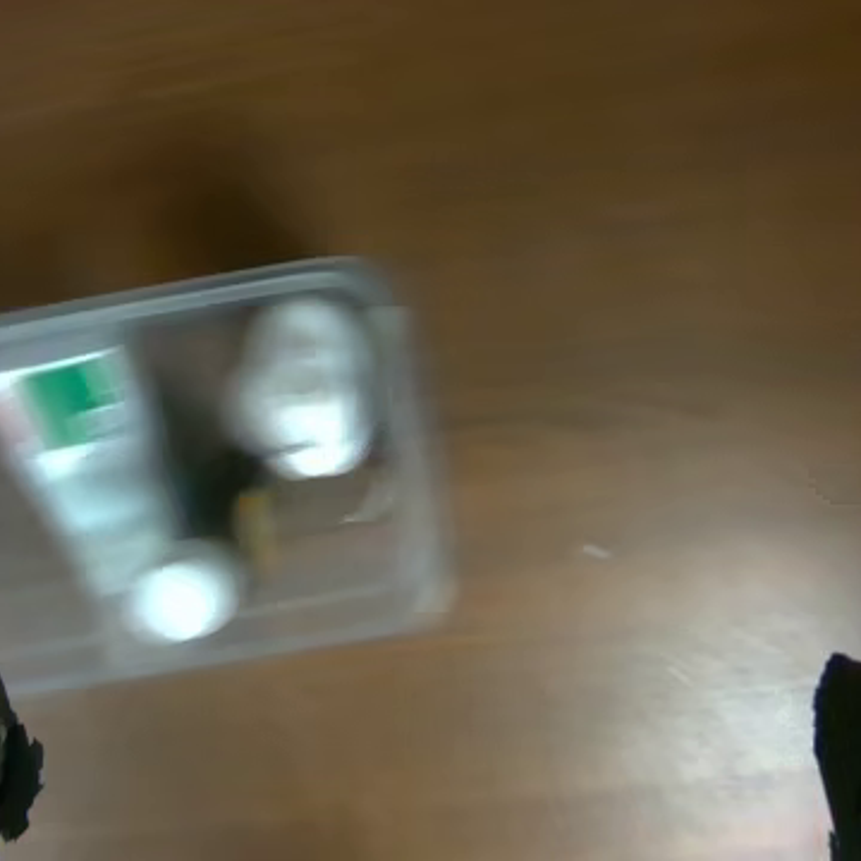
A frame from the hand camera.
- Quick one: fingertip distance to the white cap at (182, 599)? Give it in cm.
- About 17.9 cm.
